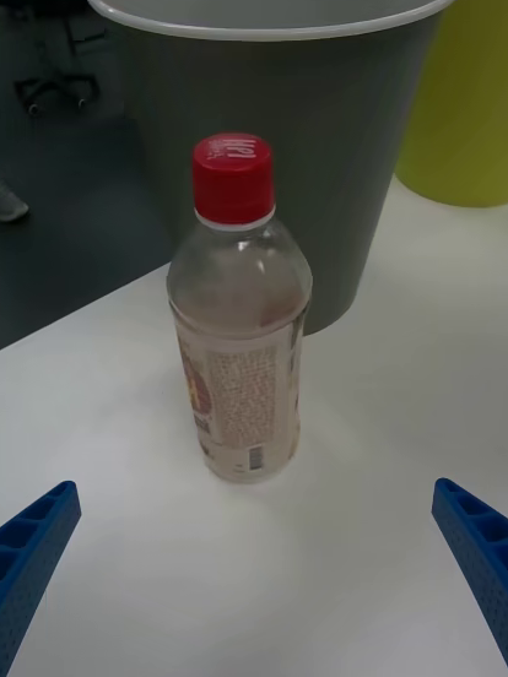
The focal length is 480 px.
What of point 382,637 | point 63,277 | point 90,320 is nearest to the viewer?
point 382,637

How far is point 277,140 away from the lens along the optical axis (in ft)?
0.85

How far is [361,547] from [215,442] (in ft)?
0.36

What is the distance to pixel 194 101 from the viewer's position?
9.82 inches

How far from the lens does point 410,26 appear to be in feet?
0.78

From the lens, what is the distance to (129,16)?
9.19 inches

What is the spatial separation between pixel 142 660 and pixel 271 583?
3.14 inches

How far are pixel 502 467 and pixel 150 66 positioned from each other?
12.61 inches

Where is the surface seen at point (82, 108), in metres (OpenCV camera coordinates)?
(-0.870, -1.168, 2.489)

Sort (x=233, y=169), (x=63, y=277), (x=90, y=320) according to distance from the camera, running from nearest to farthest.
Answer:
(x=233, y=169) < (x=90, y=320) < (x=63, y=277)

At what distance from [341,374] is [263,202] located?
216mm

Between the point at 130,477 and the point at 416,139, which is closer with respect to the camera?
the point at 130,477

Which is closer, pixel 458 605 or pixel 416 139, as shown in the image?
pixel 458 605

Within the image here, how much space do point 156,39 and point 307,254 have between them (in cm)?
15.6

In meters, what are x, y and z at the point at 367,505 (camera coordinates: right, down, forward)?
(0.073, 0.107, 0.303)

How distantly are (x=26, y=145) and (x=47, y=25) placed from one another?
1259 millimetres

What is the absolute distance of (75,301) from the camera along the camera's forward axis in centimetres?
154.0

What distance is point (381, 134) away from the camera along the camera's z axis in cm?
28.4

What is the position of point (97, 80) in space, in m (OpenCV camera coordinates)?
(-0.862, -1.422, 2.701)

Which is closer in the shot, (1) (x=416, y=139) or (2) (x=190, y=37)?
(2) (x=190, y=37)

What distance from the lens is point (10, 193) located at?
5.992 ft

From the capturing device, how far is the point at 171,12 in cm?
35.4

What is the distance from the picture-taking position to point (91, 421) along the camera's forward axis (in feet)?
1.17
